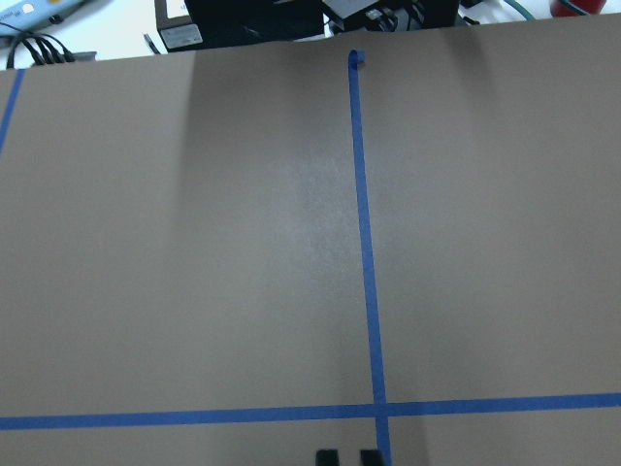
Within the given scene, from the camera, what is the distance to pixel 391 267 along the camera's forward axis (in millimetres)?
404

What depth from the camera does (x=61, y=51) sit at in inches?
25.54

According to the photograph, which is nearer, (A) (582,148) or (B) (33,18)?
(A) (582,148)

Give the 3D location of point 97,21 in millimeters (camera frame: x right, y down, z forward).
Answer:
(-336, -329, 702)

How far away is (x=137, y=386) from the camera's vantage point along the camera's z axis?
38.3 centimetres

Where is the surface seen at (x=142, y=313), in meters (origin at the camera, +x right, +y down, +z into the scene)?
(-0.154, 0.074, 0.409)

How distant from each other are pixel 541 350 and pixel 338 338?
0.17m

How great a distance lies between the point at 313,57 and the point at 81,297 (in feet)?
1.15

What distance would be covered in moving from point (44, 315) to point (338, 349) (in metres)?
0.28

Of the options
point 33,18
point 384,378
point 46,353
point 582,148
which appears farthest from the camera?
point 33,18

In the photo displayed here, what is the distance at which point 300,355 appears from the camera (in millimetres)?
381

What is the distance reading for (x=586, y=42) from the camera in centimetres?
48.1

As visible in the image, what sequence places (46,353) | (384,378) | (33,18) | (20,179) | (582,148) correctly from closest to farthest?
(384,378) → (46,353) → (582,148) → (20,179) → (33,18)

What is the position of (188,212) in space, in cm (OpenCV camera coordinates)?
(-12.2, -1.9, 44.6)

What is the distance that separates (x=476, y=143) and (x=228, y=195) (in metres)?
0.25

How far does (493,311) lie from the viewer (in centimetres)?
38.1

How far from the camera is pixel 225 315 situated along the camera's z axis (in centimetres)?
40.1

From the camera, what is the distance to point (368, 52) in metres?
0.50

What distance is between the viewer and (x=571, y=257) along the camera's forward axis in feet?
1.29

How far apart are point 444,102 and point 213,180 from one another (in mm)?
253

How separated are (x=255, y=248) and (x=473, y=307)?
0.660 ft

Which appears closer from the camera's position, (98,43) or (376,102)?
(376,102)

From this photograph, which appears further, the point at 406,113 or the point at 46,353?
the point at 406,113
